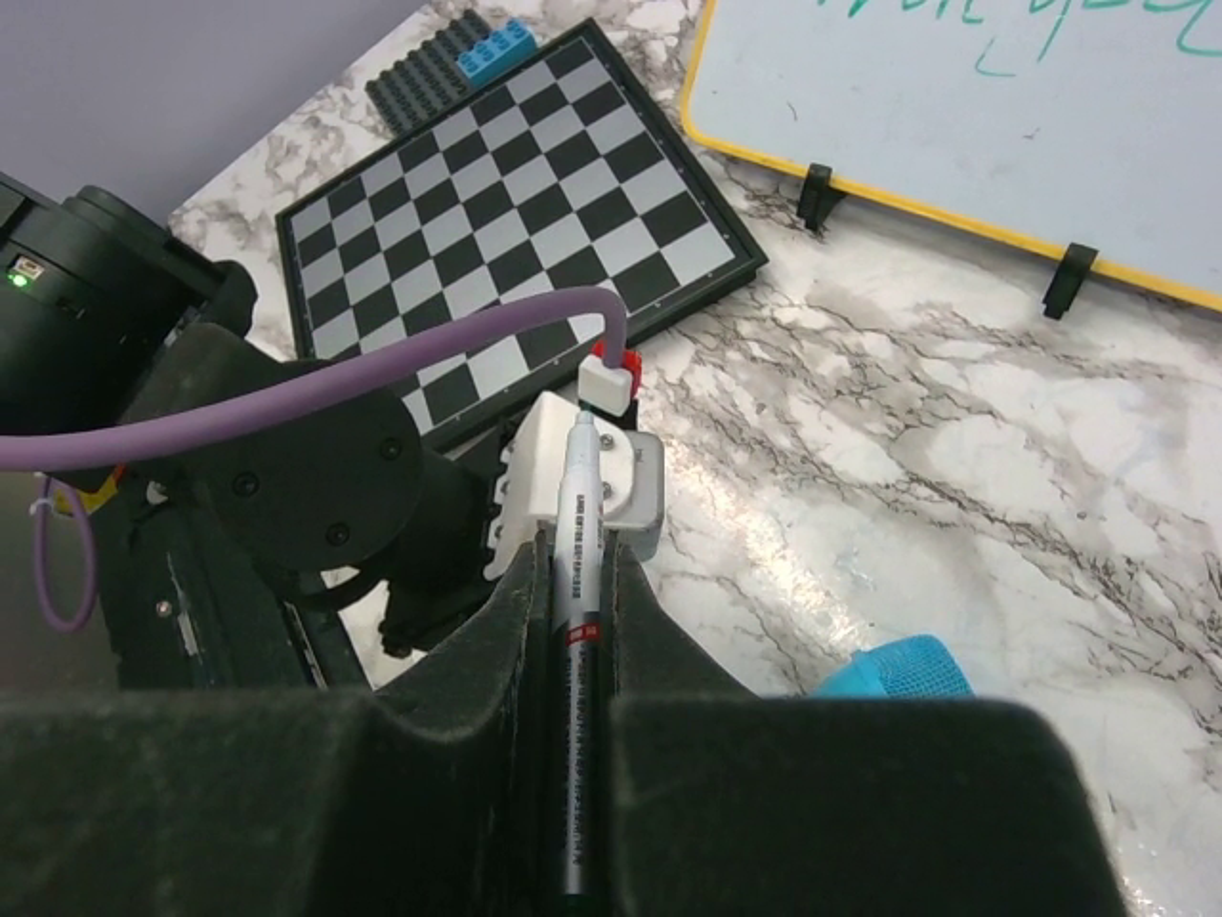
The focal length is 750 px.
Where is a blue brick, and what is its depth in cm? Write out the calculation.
Location: (510, 42)
Edge pixels: (467, 75), (528, 32)
Span in pixels = √((528 - 467)² + (75 - 32)²) = 75 px
Real span ≈ 6.2 cm
Distance = focal length · real span / span in pixels = 750 · 6.2 / 75 = 62.0 cm
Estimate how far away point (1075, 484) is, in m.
0.348
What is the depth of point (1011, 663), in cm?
32.6
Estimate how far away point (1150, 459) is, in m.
0.341
